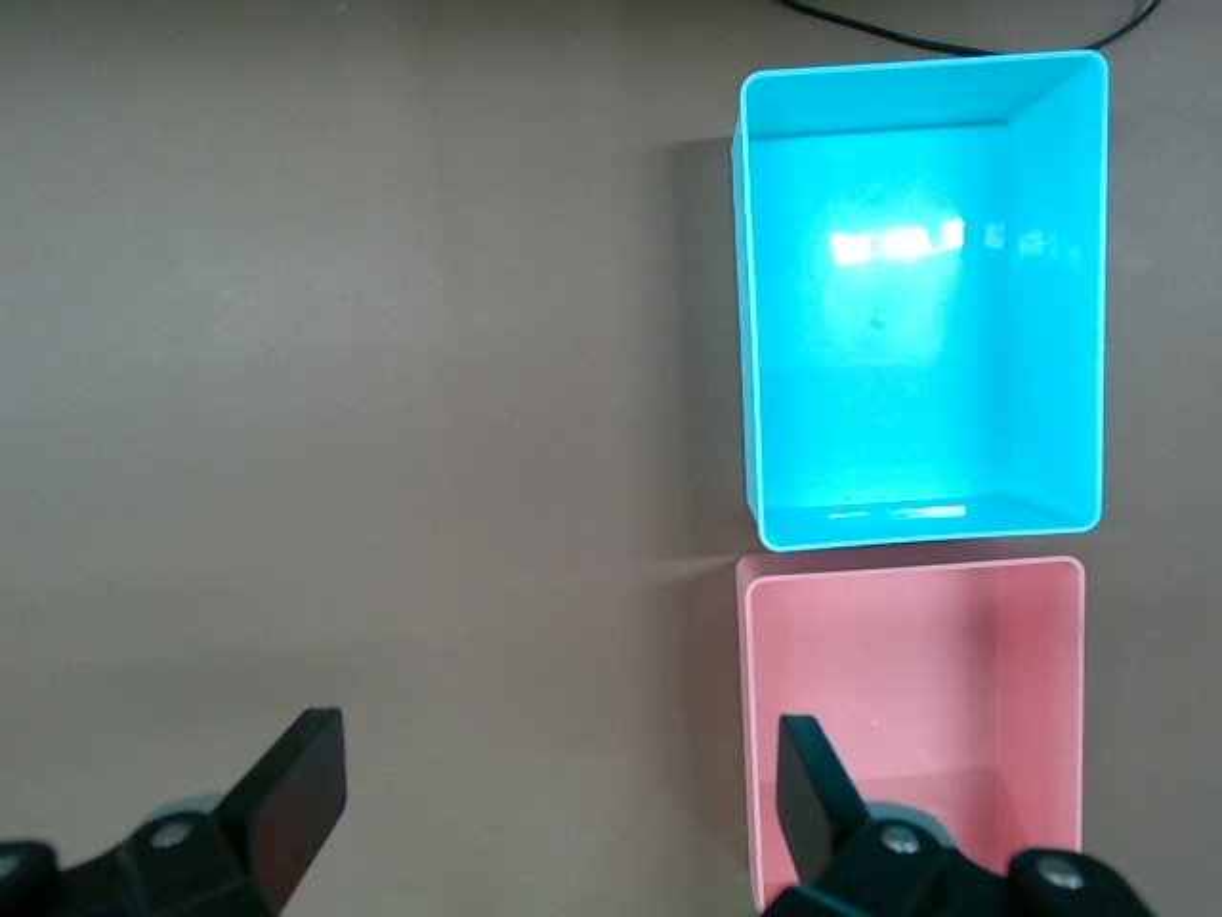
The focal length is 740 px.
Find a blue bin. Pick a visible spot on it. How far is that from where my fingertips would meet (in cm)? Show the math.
Where the fingertips would meet: pixel (567, 730), depth ≈ 16.4 cm
Blue bin: pixel (919, 201), depth ≈ 58.9 cm
Forward = object depth − fingertip depth = 58.9 − 16.4 = 42.5 cm
Right of the fingertips ≈ 25.4 cm
Down from the fingertips ≈ -26.8 cm
Straight-line distance = √(forward² + right² + down²) = √(42.5² + 25.4² + (-26.8)²) = 56.3 cm
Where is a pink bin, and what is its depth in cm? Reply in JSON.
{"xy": [940, 673], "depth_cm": 62.3}
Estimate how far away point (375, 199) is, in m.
0.587
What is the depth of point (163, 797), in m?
0.637
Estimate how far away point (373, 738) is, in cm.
63.2
